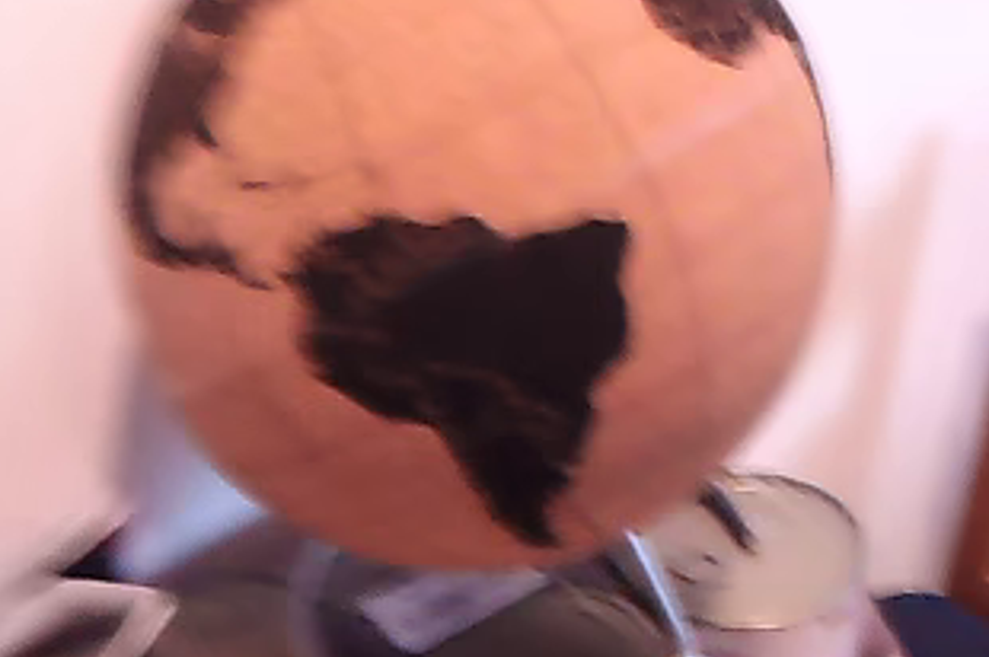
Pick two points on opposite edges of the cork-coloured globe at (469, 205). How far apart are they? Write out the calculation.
True size ≈ 19.7 cm
Edge pixels: (129, 279), (824, 128)
Size in pixels = √((824 − 129)² + (279 − 128)²) = 711 px
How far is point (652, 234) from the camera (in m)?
0.368
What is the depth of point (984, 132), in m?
0.790
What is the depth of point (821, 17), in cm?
68.9
